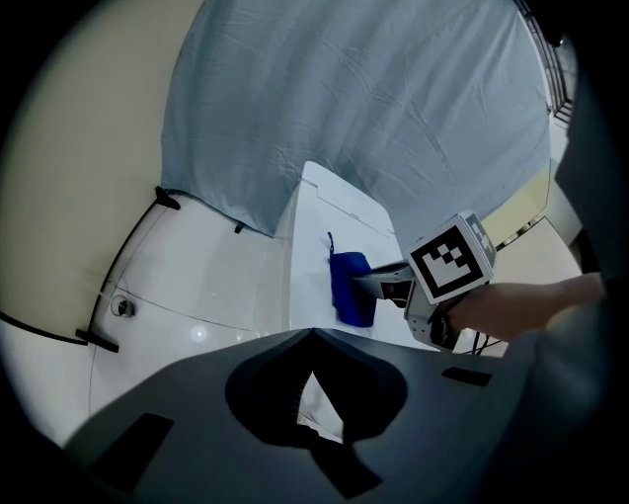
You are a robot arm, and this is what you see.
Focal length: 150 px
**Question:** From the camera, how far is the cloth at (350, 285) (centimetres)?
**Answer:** 24.9 cm.

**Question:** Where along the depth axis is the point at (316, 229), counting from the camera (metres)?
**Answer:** 0.303 m.

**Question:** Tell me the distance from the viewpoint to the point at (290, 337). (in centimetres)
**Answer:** 8.9 cm.

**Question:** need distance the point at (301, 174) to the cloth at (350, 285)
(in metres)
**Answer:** 0.326 m.

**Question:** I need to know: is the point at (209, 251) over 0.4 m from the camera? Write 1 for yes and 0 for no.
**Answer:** 1

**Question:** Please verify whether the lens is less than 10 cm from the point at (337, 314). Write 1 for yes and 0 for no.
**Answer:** 0

